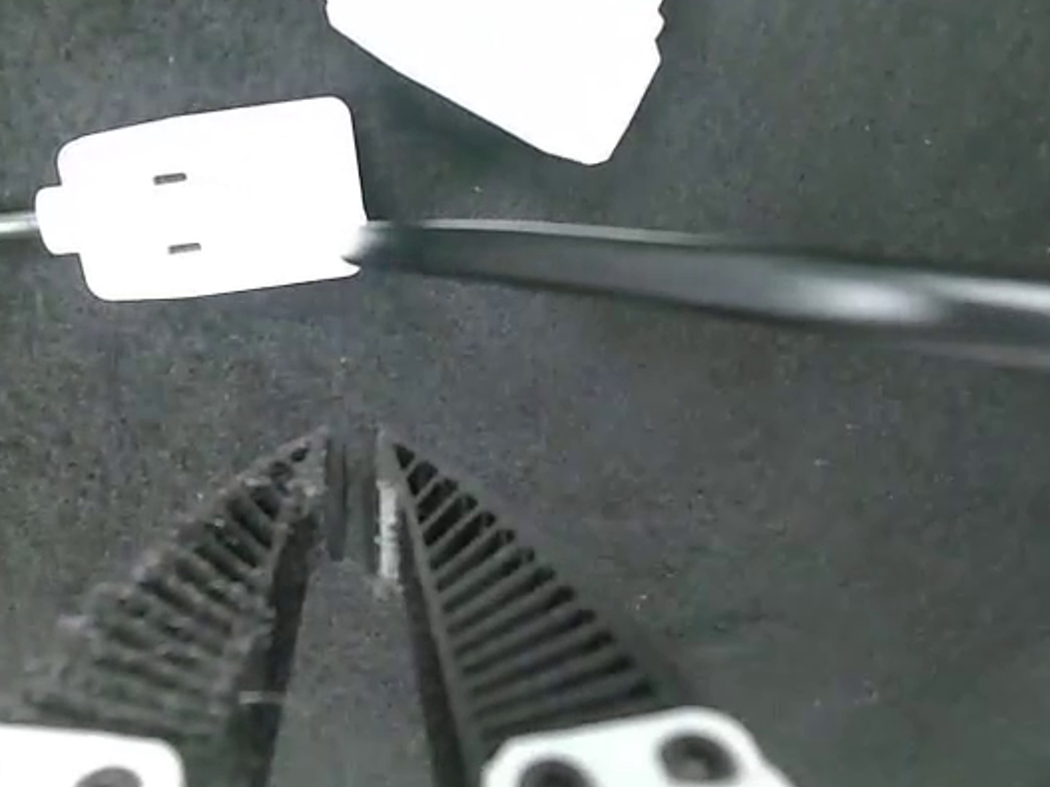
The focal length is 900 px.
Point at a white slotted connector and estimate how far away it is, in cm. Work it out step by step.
Location: (238, 200)
Edge pixels: (40, 226), (360, 184)
Apparent size = sqrt((360 - 40)^2 + (226 - 184)^2) = 323 px
Actual size: about 5.7 cm
Depth = focal length * actual size / apparent size = 900 * 5.7 / 323 = 15.9 cm
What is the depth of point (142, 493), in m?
0.188
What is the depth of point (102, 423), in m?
0.183
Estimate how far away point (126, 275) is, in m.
0.155
